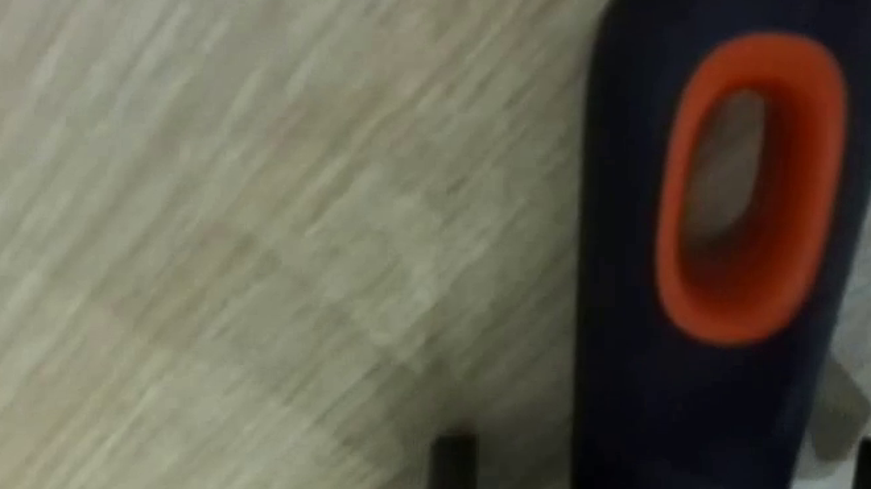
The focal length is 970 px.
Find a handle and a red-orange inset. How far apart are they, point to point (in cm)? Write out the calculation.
Handle: pixel (750, 9), depth ≈ 10.9 cm
Red-orange inset: pixel (733, 290), depth ≈ 12.7 cm
Offset across the image ≈ 3.0 cm
Depth offset = 12.7 − 10.9 = 1.8 cm
Straight-line distance = √(offset across the image² + depth offset²) = √(3.0² + 1.8²) = 3.5 cm
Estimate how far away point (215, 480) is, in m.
0.17
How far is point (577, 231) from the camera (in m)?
0.14
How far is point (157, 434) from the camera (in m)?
0.16
